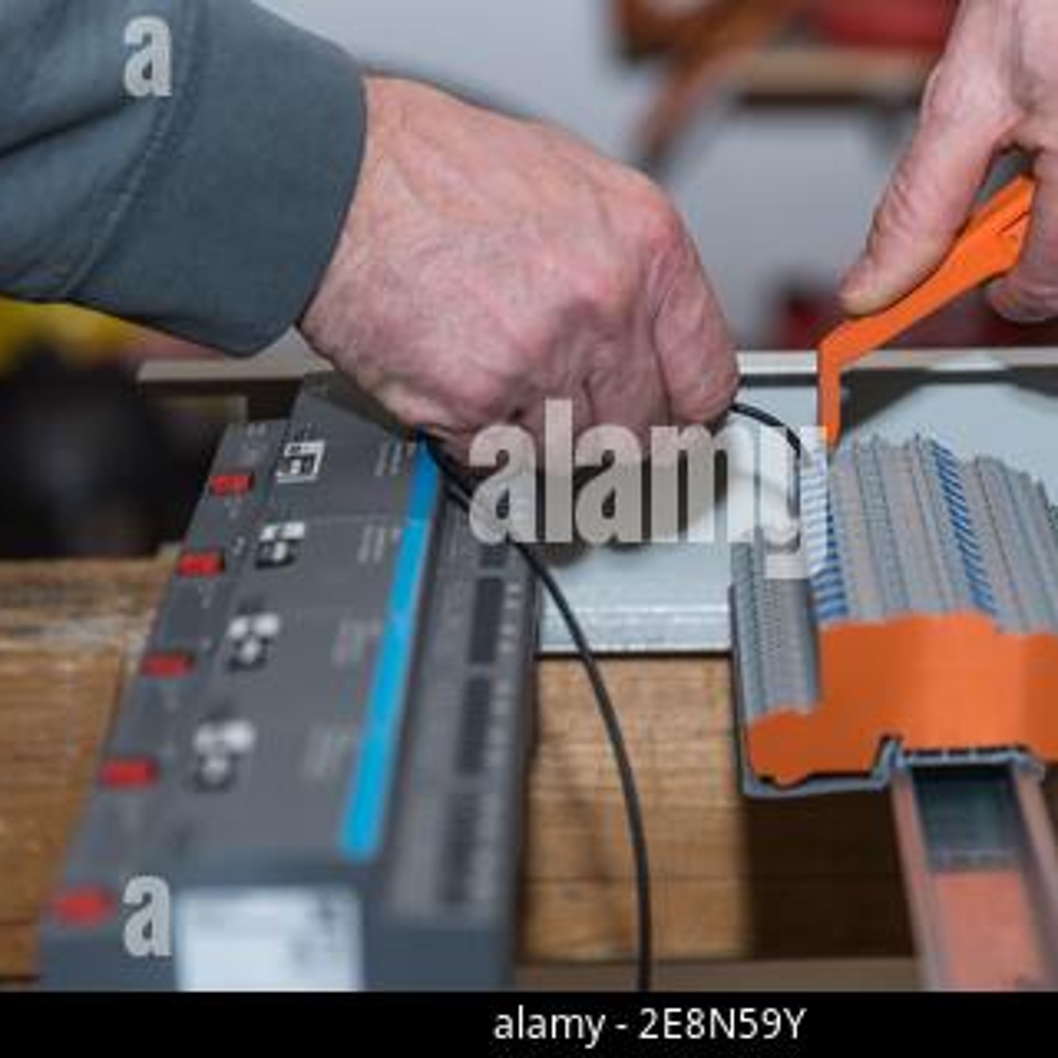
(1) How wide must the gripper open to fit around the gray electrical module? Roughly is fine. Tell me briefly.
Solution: Around 9 centimeters, I'd say.
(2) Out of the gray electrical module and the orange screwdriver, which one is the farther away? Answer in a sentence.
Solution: The orange screwdriver is further away.
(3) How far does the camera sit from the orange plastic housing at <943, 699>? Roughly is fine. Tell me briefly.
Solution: Maybe 72 centimeters.
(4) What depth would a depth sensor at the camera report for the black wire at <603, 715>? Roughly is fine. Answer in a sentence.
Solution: It's 79 centimeters away.
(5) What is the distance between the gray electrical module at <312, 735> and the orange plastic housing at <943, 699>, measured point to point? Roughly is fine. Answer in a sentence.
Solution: My estimate is 15 centimeters.
